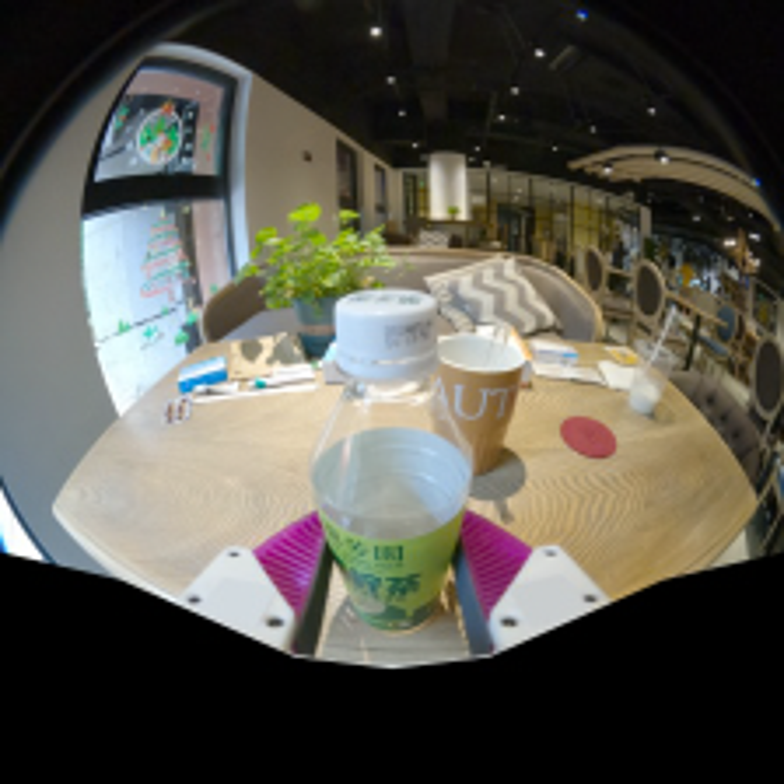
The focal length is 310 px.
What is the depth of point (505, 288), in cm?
124.6
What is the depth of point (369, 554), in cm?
9.2
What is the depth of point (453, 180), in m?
4.157
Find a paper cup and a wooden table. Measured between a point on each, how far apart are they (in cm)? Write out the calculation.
Paper cup: pixel (481, 390), depth ≈ 24.9 cm
Wooden table: pixel (176, 474), depth ≈ 29.8 cm
Offset across the image ≈ 35.9 cm
Depth offset = 29.8 − 24.9 = 4.9 cm
Distance = √(offset across the image² + depth offset²) = √(35.9² + 4.9²) = 36.2 cm
